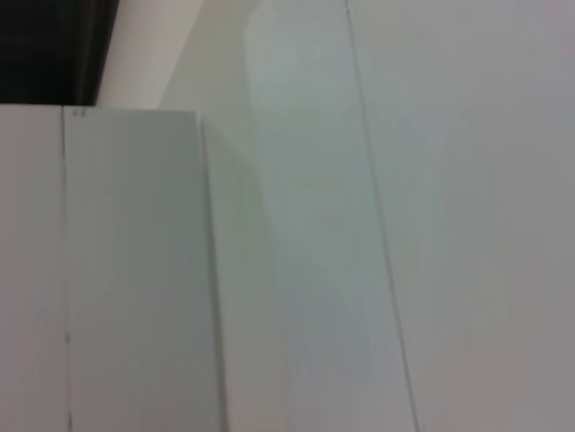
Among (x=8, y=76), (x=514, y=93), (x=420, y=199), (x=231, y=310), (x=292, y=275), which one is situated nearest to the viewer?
(x=514, y=93)

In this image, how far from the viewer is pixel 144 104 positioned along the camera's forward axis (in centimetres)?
202.9

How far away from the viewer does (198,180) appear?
1429 millimetres

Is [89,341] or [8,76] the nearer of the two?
[89,341]

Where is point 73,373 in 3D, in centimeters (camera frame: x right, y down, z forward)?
(-51.0, 35.8, 127.2)

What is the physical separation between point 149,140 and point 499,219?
1081mm

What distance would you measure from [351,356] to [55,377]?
820mm

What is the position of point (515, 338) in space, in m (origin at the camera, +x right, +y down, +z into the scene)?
(0.209, 0.114, 0.518)

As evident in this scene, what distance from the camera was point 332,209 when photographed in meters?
0.800

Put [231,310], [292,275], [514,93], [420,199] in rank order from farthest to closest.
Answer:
[231,310] → [292,275] → [420,199] → [514,93]

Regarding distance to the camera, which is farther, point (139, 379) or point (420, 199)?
point (139, 379)

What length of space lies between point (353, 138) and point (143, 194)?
0.793m

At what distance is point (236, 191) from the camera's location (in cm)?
122.8

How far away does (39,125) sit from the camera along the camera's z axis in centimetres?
136.9

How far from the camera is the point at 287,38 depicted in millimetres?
925

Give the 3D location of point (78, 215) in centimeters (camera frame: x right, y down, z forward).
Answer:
(-52.7, -0.7, 134.4)

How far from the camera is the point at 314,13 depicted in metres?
0.845

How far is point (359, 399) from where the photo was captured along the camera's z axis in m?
0.749

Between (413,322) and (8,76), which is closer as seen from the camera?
(413,322)

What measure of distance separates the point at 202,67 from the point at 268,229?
63.4 cm

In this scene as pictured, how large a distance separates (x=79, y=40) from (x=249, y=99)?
2.146 metres

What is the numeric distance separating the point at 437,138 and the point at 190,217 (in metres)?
0.911

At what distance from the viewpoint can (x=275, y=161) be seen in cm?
96.5
